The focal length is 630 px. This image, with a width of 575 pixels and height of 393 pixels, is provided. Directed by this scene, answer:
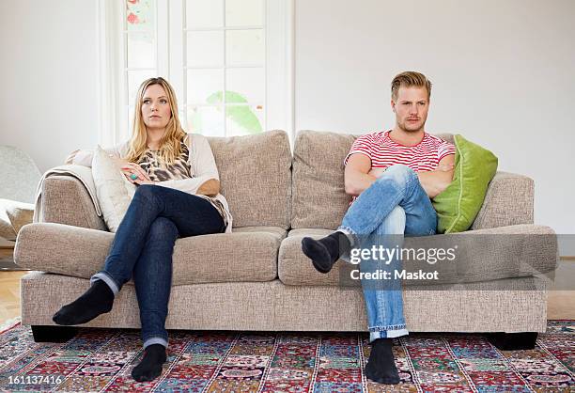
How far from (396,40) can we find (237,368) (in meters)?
2.83

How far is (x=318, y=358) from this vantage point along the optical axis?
2.20 metres

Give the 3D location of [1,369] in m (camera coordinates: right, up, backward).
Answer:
(-0.95, -0.57, -2.10)

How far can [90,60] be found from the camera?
14.9 ft

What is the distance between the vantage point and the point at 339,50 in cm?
429

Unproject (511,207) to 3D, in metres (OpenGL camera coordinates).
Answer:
(0.86, -0.04, -2.45)

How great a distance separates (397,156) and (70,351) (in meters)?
1.50

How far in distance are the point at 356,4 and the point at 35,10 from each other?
2.30 m

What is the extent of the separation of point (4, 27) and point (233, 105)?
1.77m

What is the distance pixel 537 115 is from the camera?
423 centimetres

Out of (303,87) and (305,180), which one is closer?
(305,180)

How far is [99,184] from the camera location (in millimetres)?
2631

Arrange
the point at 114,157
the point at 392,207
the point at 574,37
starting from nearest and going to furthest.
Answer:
the point at 392,207 → the point at 114,157 → the point at 574,37

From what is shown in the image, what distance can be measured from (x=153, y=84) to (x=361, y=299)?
53.2 inches

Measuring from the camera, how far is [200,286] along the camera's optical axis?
2373mm

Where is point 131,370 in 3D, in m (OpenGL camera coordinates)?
(-0.51, -0.57, -2.07)

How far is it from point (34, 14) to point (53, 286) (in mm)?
2908

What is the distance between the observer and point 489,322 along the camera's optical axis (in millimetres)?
2291

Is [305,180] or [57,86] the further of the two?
[57,86]

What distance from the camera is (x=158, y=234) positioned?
2.26 metres

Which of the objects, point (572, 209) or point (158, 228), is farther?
point (572, 209)

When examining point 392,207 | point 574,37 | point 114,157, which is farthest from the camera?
point 574,37

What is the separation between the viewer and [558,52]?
419 centimetres
